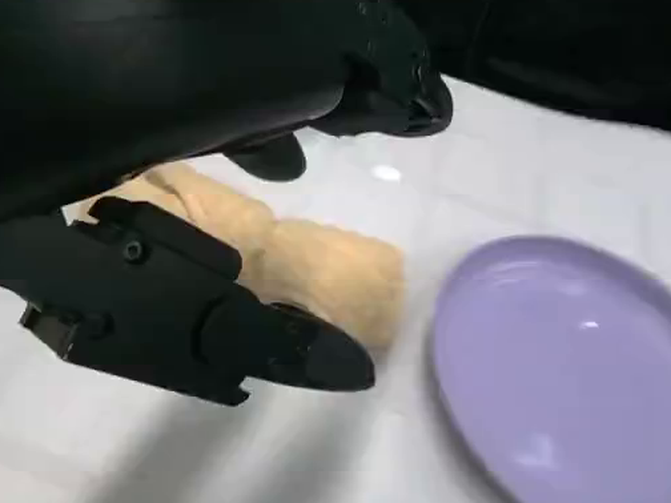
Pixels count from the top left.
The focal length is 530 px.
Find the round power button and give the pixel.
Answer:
no round power button visible
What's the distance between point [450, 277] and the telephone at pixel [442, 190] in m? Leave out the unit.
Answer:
telephone not found
Where in the image can you see the towel?
Answer:
[318, 270]
